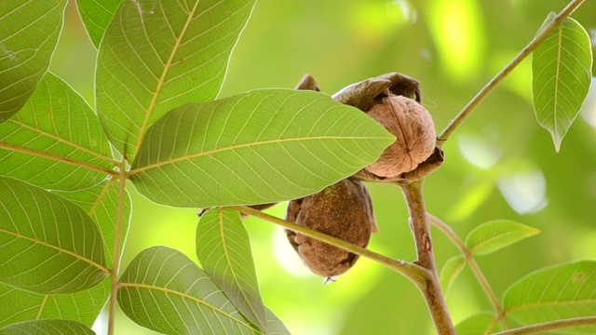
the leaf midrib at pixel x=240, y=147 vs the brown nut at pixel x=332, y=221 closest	leaf midrib
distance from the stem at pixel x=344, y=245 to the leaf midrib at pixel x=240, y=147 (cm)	8.0
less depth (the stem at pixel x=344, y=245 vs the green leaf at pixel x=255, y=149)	green leaf
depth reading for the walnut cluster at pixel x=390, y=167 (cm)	40.2
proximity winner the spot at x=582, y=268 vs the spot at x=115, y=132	spot at x=115, y=132
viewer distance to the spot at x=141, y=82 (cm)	34.4
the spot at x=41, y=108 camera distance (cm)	35.9
